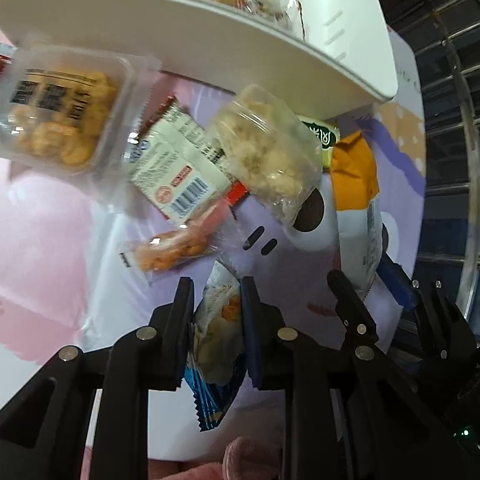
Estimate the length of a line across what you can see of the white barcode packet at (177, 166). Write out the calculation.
Real span ~ 6.0 cm
Edge pixels: (147, 132), (207, 200)
Span in pixels = sqrt((207 - 147)**2 + (200 - 132)**2) = 91 px
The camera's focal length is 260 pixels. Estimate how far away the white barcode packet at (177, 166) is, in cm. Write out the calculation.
Distance = focal length * real span / span in pixels = 260 * 6.0 / 91 = 17.1 cm
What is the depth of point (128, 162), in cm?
14.9
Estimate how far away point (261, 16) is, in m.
0.16
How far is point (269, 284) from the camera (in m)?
0.19
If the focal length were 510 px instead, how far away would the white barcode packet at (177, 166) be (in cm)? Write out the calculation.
Distance = focal length * real span / span in pixels = 510 * 6.0 / 91 = 33.6 cm
